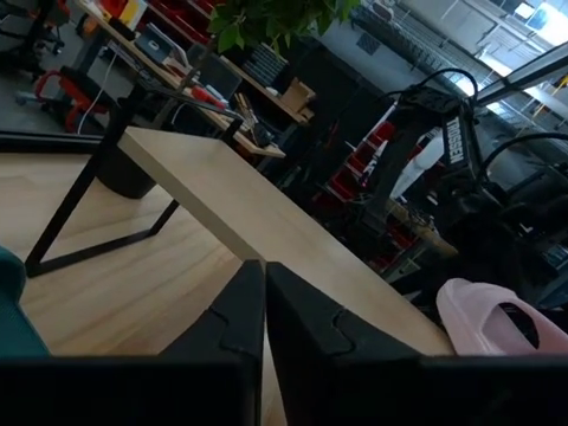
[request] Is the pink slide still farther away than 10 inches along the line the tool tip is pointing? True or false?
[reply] False
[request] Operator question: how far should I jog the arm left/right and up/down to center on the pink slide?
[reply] Right by 8.8 inches, down by 6.5 inches
